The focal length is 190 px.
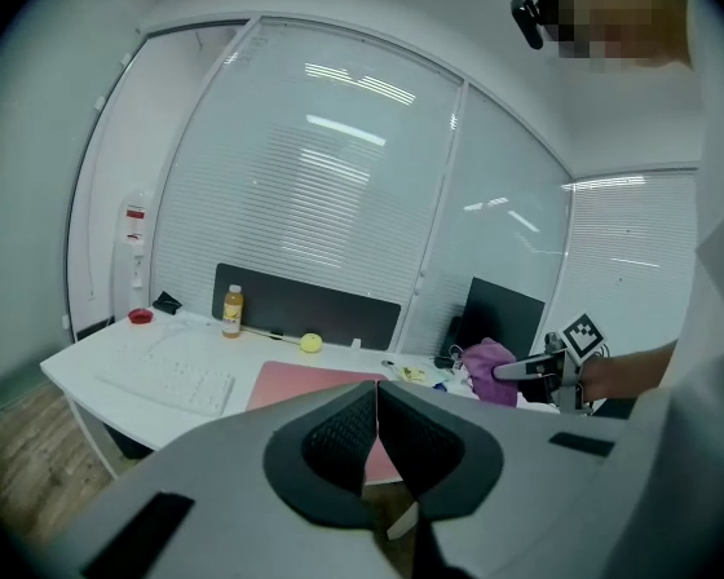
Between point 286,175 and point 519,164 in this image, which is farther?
point 519,164

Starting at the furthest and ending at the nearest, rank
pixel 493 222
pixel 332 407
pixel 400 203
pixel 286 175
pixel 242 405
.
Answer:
pixel 493 222 → pixel 400 203 → pixel 286 175 → pixel 242 405 → pixel 332 407

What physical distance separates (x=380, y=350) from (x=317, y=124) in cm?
104.9

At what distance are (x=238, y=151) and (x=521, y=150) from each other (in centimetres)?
159.0

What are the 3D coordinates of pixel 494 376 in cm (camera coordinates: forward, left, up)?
(27.2, -22.1, -14.9)

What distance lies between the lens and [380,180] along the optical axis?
2.526 feet

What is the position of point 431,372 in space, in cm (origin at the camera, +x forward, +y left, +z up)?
(69.6, -26.5, -32.6)

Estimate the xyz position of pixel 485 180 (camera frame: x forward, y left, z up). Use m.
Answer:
(0.856, -0.661, 0.597)

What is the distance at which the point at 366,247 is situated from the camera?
0.815 m

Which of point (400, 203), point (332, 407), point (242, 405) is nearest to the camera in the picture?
point (332, 407)

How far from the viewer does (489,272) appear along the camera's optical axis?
3.156 feet

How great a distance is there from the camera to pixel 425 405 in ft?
0.243

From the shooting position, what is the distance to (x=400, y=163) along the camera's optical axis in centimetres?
76.9

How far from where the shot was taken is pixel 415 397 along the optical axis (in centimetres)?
8.2

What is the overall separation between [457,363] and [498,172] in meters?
1.076

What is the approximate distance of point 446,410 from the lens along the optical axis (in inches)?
2.65

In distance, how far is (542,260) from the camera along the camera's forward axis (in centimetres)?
104.3

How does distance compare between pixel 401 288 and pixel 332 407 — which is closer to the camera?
pixel 332 407

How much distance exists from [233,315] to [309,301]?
29.1cm

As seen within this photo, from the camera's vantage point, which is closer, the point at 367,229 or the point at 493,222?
the point at 367,229

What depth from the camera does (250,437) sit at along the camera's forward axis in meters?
0.052

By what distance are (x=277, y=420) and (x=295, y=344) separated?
2.520ft

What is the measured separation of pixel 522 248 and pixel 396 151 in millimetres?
961
